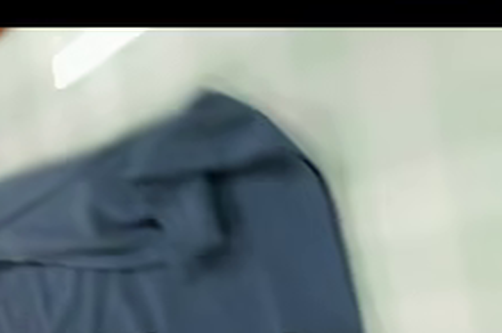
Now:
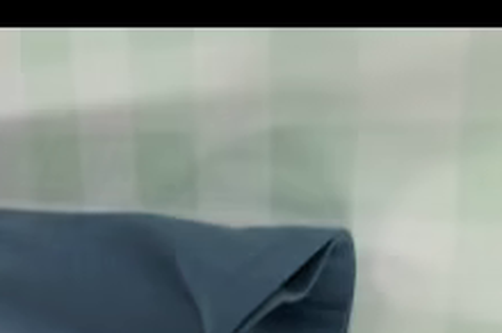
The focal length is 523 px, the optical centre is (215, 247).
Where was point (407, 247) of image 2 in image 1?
[270, 72]
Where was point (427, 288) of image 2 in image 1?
[288, 93]
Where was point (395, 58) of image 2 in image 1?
out of view
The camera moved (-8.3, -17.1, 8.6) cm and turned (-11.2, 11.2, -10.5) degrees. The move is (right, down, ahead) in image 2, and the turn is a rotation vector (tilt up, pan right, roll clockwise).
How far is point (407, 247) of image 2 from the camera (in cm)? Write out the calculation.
Match in image 1: (270, 72)
Lens distortion: small
With the camera's turn undone = (270, 72) rotated by (11.2, -11.2, 10.5) degrees = (211, -44)
Parallax in y = -44 − 247 = -291 px
Pixels from centre = -44 − 247 = -291 px
Depth = (focal length × move down − pixels from centre × move ahead) / parallax = (523 × (-17.1) − (-291) × 8.6) / (-291) = (-8943.3 − (-2502.6)) / (-291) = -6440.7 / (-291) = 22.1 cm
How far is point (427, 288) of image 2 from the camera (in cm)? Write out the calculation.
Match in image 1: (288, 93)
Lens distortion: small
With the camera's turn undone = (288, 93) rotated by (11.2, -11.2, 10.5) degrees = (226, -15)
Parallax in y = -15 − 288 = -303 px
Pixels from centre = -15 − 247 = -262 px
Depth = (focal length × move down − pixels from centre × move ahead) / parallax = (523 × (-17.1) − (-262) × 8.6) / (-303) = (-8943.3 − (-2253.2)) / (-303) = -6690.1 / (-303) = 22.1 cm
